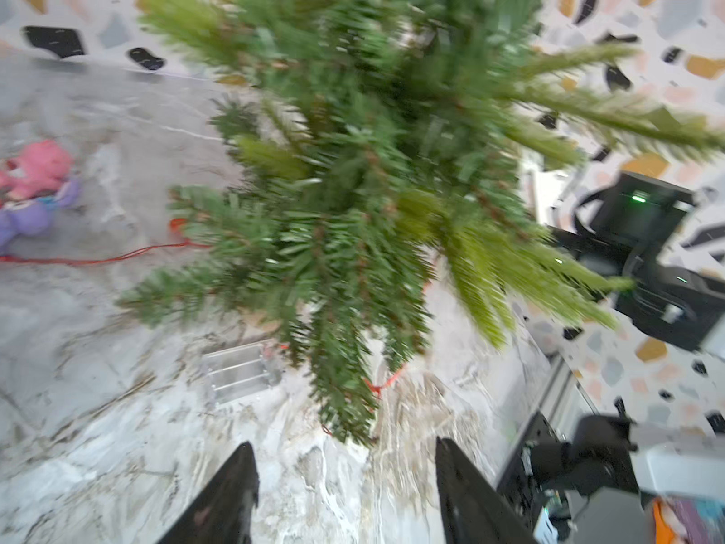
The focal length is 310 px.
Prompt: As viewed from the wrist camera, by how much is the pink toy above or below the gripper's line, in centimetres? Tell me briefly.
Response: Shift 4.6 centimeters up to line up.

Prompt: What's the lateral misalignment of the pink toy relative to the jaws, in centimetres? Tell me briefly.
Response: Close to 29.3 centimeters to the left.

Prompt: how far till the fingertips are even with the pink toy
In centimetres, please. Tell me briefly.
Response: Still 23.3 centimeters.

